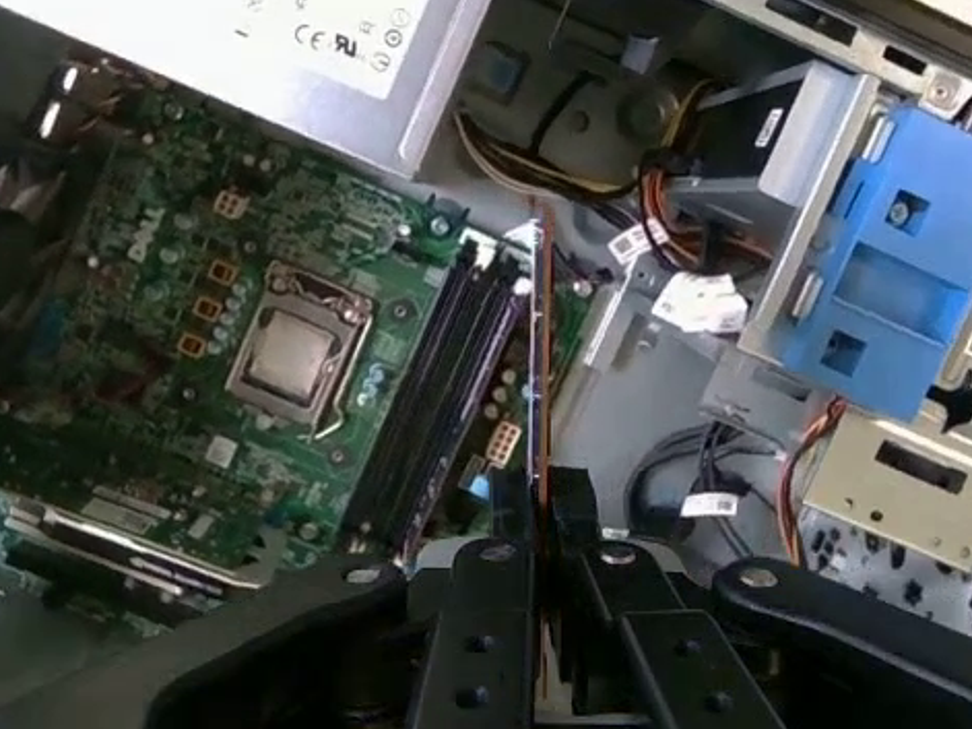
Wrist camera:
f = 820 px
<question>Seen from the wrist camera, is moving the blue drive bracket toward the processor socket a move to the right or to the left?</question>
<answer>left</answer>
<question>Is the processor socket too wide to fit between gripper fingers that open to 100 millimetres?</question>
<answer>nope</answer>
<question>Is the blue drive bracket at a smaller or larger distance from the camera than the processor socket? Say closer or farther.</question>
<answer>closer</answer>
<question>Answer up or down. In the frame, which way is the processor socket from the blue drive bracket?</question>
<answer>down</answer>
